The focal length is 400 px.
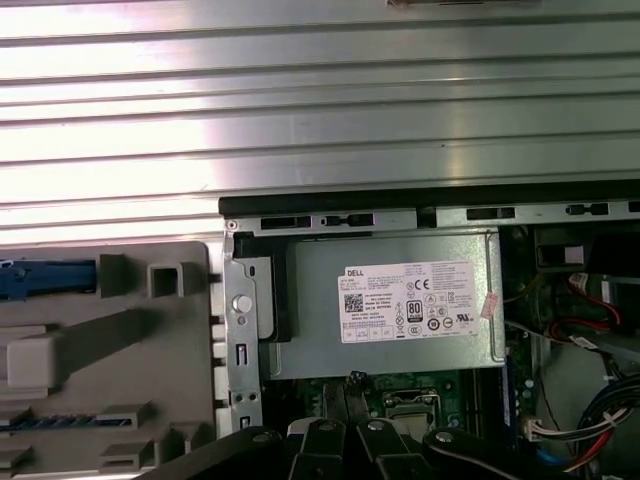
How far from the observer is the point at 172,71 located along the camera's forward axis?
1.249ft

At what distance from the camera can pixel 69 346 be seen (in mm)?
248

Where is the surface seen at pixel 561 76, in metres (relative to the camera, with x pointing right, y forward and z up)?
(0.239, 0.388, 0.167)

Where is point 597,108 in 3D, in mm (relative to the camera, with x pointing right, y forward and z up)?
(275, 388, 135)

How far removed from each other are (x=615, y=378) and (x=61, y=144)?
54.0 cm

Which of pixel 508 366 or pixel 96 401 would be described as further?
pixel 96 401

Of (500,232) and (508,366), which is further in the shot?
(508,366)

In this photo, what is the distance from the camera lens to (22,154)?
14.82 inches

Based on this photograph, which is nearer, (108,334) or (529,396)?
(108,334)

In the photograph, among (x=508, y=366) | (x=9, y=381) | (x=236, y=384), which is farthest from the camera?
(x=508, y=366)

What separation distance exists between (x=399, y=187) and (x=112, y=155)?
0.913 feet

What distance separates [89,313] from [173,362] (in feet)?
0.298

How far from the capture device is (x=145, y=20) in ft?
1.250

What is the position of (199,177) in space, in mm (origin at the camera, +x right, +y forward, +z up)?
(-116, 379, 64)

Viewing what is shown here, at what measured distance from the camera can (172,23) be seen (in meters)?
0.381

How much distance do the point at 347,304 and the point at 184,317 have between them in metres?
0.210

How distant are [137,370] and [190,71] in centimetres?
29.0

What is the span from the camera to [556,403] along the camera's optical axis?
14.41 inches

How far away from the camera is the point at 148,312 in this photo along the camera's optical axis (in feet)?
1.214

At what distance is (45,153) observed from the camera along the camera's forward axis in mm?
377

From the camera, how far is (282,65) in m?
0.383

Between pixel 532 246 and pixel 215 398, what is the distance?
30.2 centimetres

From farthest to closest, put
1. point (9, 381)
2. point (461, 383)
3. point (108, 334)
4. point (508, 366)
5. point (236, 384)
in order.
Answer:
point (461, 383)
point (508, 366)
point (108, 334)
point (9, 381)
point (236, 384)
